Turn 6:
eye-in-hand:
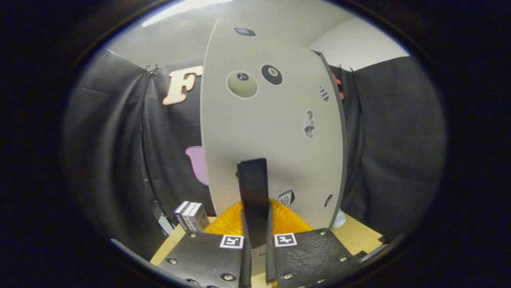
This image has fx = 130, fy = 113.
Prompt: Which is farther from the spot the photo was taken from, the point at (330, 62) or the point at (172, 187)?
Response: the point at (330, 62)

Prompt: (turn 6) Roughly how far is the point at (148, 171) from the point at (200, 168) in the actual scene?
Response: 13.4 inches

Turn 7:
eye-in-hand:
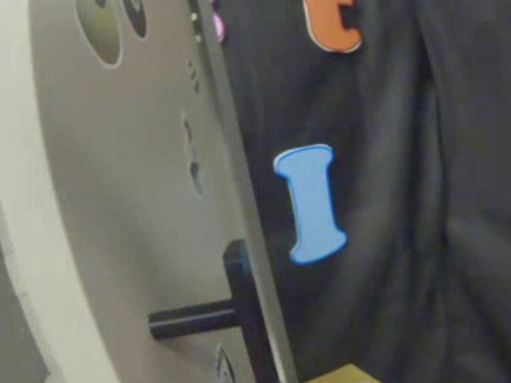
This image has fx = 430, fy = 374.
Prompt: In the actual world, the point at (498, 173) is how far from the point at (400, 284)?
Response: 18.1 inches

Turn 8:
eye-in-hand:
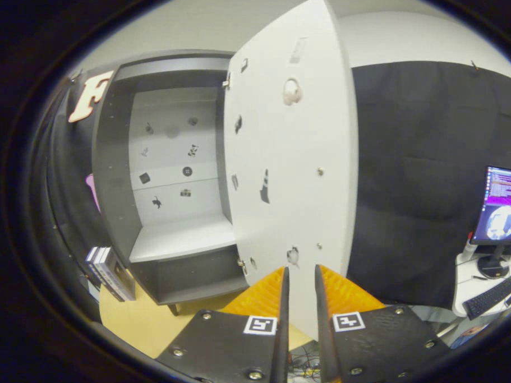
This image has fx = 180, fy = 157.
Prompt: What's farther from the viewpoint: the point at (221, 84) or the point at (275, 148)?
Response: the point at (221, 84)

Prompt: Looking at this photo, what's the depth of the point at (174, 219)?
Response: 26.5 inches

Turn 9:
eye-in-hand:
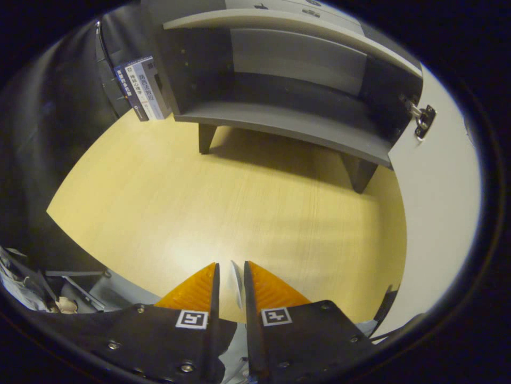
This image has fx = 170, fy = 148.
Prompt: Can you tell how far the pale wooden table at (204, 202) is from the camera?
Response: 11.6 inches

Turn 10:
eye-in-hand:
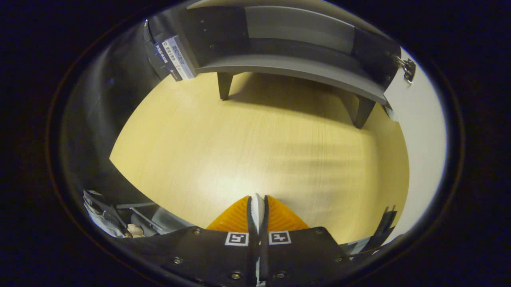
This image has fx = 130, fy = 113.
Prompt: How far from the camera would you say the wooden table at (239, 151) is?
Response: 9.4 inches

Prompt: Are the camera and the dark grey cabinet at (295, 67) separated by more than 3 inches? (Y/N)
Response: Y

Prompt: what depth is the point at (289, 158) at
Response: 8.9 inches

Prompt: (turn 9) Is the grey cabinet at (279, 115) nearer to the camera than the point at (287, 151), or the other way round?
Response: the grey cabinet at (279, 115)

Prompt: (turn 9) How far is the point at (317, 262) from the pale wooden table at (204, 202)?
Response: 8.8 inches

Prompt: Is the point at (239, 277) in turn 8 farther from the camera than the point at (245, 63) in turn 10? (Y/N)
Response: Y

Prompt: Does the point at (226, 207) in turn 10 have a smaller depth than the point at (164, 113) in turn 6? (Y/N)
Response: Y

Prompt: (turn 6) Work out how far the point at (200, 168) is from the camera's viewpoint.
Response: 25.3 inches

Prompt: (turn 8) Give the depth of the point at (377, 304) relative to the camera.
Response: 2.6 inches

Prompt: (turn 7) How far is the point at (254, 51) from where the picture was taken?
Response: 40.0 inches

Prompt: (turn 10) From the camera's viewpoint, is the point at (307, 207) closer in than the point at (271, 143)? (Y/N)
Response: Y

